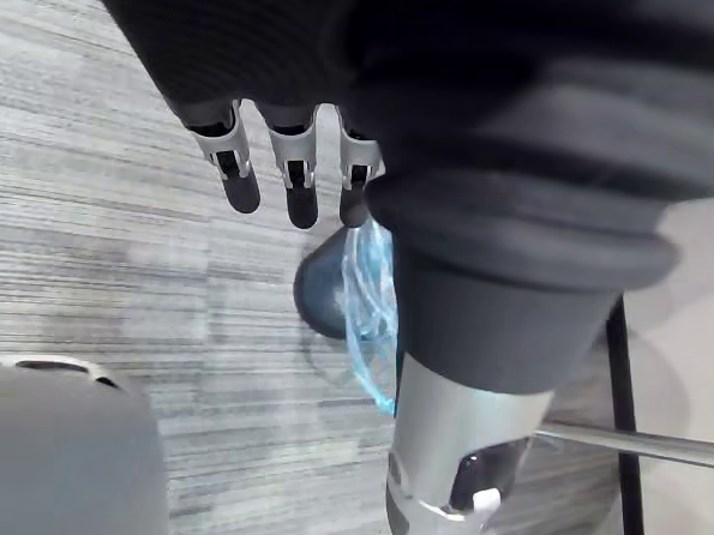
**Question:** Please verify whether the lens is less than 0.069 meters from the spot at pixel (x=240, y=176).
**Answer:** No.

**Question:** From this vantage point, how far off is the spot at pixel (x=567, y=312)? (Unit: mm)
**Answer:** 51 millimeters.

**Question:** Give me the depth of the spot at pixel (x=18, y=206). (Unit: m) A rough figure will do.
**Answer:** 0.45 meters.

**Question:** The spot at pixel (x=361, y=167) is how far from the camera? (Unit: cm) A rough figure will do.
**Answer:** 15 centimeters.

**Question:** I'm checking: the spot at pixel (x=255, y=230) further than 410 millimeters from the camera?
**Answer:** Yes.

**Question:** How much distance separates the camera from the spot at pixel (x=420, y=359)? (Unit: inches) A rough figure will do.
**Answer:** 3 inches.

